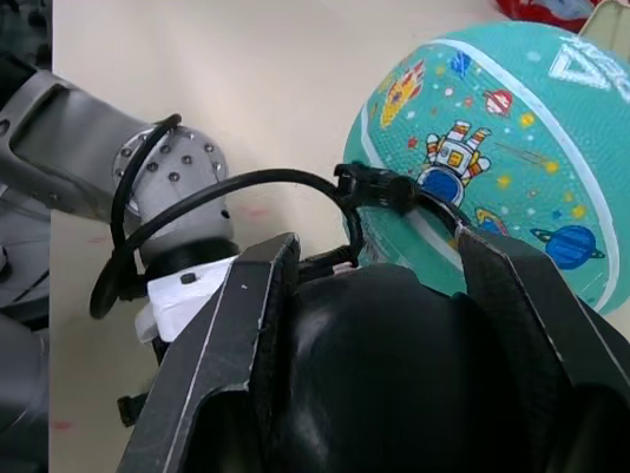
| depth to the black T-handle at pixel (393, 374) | 7 cm |
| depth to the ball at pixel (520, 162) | 17 cm |
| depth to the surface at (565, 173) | 17 cm |
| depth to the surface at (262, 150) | 38 cm |
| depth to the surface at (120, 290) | 21 cm |
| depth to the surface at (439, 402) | 7 cm |
